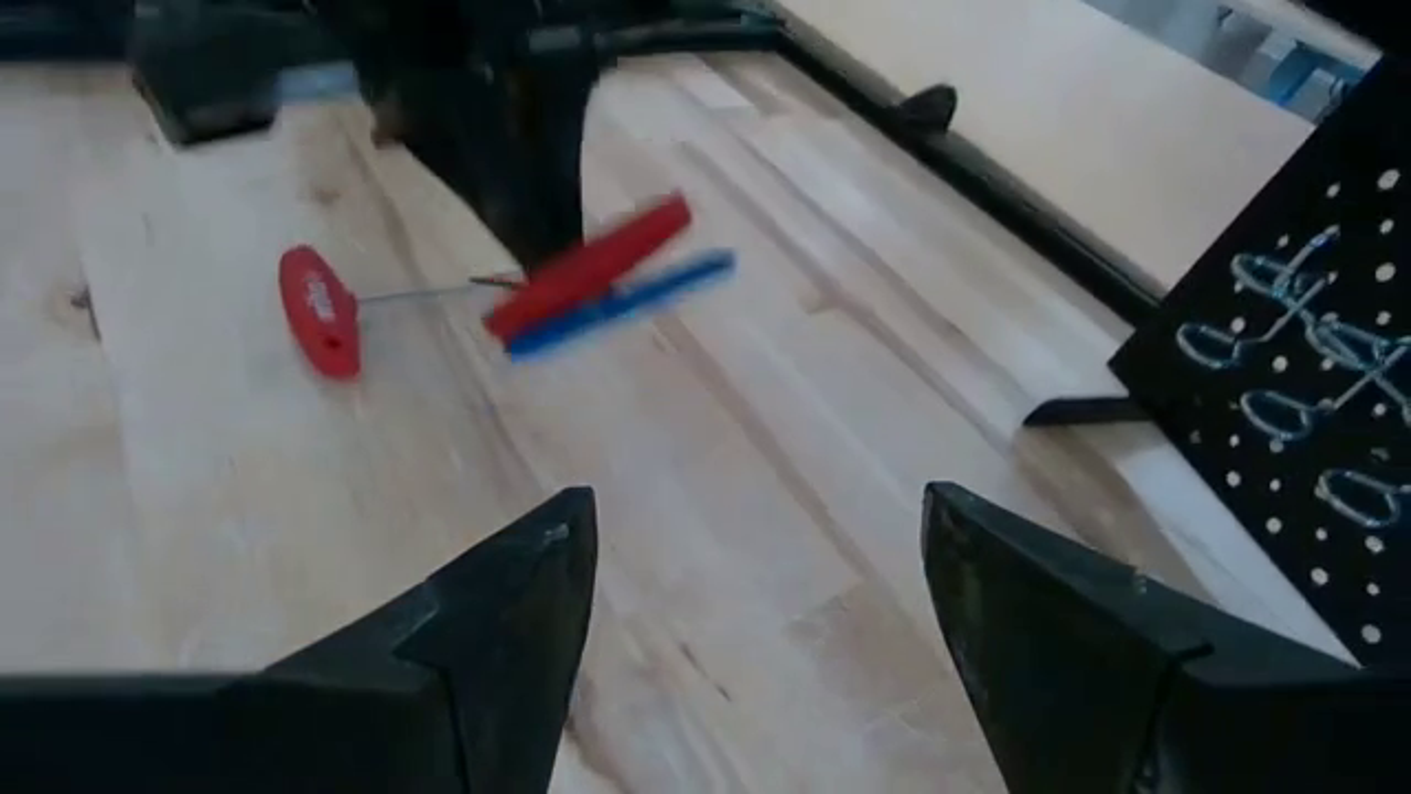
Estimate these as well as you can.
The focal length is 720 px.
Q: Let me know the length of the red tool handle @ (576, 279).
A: Best guess, 2.8 inches.
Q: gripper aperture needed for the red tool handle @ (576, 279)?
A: It's about 0.6 inches across.
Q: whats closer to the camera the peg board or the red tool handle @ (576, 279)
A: The red tool handle is closer to the camera.
